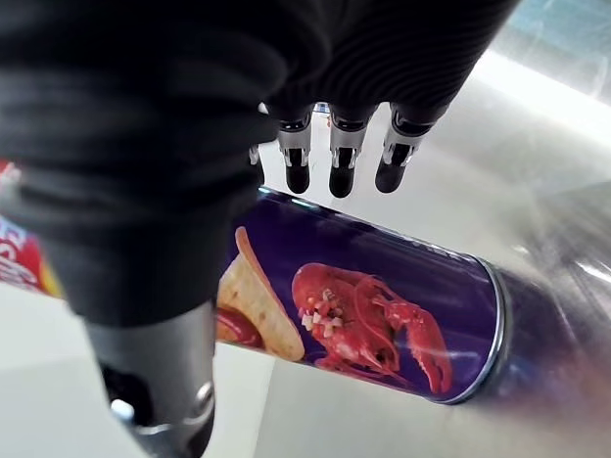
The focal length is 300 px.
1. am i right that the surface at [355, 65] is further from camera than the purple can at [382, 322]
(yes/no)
No
